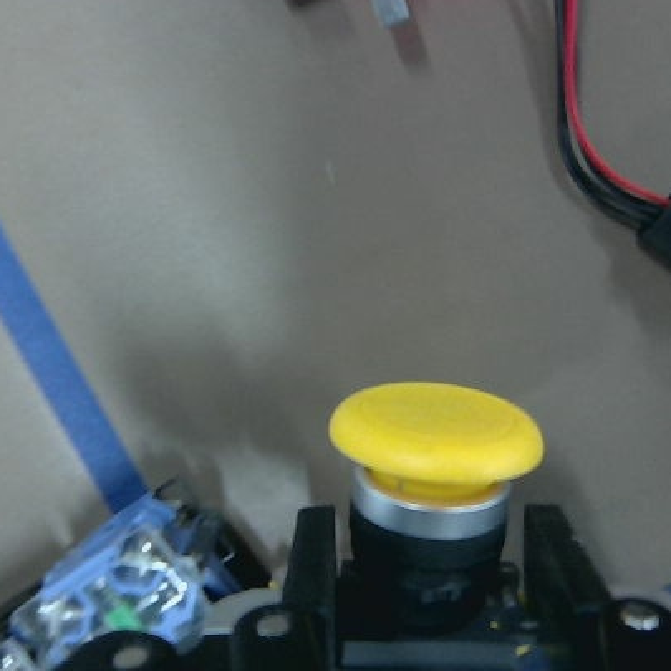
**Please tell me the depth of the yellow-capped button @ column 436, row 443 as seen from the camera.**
Approximately 13.8 centimeters.

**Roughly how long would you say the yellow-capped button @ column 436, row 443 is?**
It comes to about 3.9 centimeters.

